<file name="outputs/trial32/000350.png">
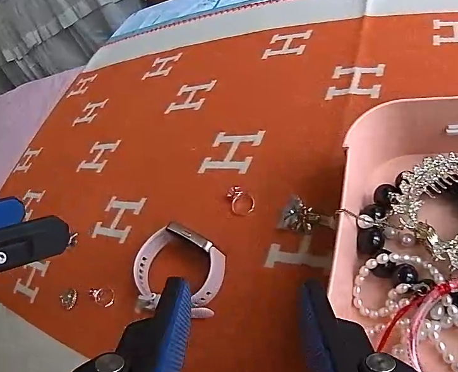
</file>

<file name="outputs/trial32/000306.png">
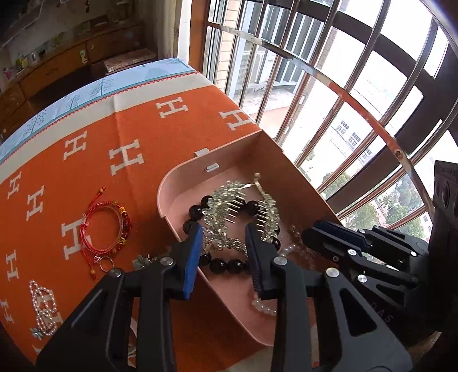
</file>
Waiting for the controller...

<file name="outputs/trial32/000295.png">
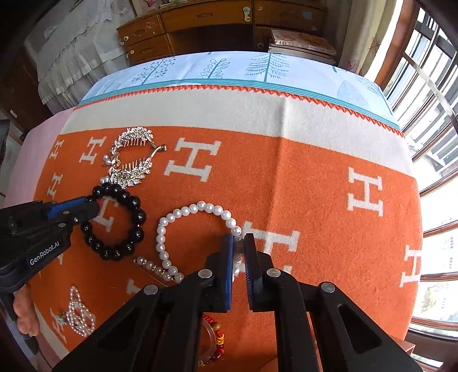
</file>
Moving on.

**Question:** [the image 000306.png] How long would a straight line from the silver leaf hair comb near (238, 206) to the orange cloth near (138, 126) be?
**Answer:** As the crow flies, the silver leaf hair comb near (238, 206) to the orange cloth near (138, 126) is 18.8 centimeters.

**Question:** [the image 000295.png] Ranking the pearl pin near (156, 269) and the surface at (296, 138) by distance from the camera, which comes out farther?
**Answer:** Of the pearl pin near (156, 269) and the surface at (296, 138), the one sitting further away is the surface at (296, 138).

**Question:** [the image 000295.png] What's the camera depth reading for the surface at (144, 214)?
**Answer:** From the lens, the surface at (144, 214) is about 13.9 centimeters away.

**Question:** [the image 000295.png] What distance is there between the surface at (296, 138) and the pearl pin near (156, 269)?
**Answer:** A straight line from the surface at (296, 138) to the pearl pin near (156, 269) would be 17.4 centimeters long.

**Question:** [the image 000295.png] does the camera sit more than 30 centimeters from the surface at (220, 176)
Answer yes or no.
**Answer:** No.

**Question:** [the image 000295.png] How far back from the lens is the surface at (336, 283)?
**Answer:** The z-distance from the camera to the surface at (336, 283) is 11.3 centimeters.

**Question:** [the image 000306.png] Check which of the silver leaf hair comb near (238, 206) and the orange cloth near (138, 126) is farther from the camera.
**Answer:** Comparing how far the silver leaf hair comb near (238, 206) and the orange cloth near (138, 126) are from the camera, the farther is the orange cloth.

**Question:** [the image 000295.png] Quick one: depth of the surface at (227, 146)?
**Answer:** Along the camera's viewing axis, the surface at (227, 146) is 16.0 centimeters out.

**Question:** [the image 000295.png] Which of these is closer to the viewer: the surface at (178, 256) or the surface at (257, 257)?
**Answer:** Of the surface at (257, 257) and the surface at (178, 256), the one nearer the lens is the surface at (257, 257).

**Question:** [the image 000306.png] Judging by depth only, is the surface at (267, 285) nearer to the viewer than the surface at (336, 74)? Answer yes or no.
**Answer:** Yes.

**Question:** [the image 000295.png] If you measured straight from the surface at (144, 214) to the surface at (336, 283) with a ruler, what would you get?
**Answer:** A string stretched from the surface at (144, 214) to the surface at (336, 283) would measure 17.3 centimeters.

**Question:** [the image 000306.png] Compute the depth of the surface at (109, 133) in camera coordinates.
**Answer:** From the lens, the surface at (109, 133) is about 21.9 centimeters away.

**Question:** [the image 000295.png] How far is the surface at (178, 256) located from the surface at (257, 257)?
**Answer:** A string stretched from the surface at (178, 256) to the surface at (257, 257) would measure 7.2 centimeters.

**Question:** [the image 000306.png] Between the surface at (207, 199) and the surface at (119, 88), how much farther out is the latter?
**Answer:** The difference in camera distance, the surface at (119, 88) minus the surface at (207, 199), is 11.8 centimeters.

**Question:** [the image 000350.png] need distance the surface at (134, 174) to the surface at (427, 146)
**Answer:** distance from the surface at (134, 174) to the surface at (427, 146) is roughly 25.7 centimeters

